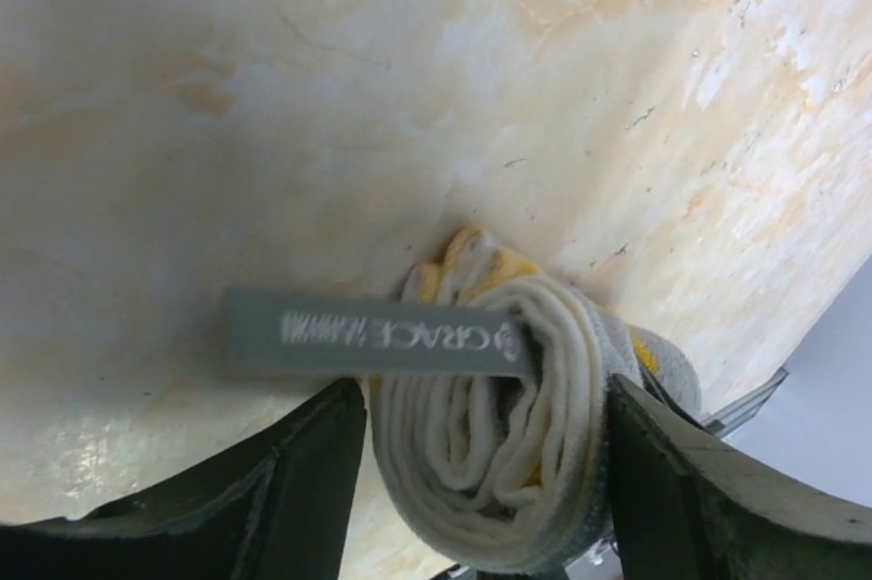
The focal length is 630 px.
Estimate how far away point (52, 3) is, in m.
0.07
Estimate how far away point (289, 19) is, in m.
0.09
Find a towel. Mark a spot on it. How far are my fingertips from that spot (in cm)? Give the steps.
Where the fingertips would meet: at (476, 390), depth ≈ 14.9 cm
Towel: at (490, 445), depth ≈ 13.1 cm
Forward = object depth - fingertip depth = 13.1 - 14.9 = -1.8 cm
Right of the fingertips ≈ 0.3 cm
Down from the fingertips ≈ 0.9 cm
Straight-line distance = √(forward² + right² + down²) = √((-1.8)² + 0.3² + 0.9²) = 2.0 cm
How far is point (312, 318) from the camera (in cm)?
10.7
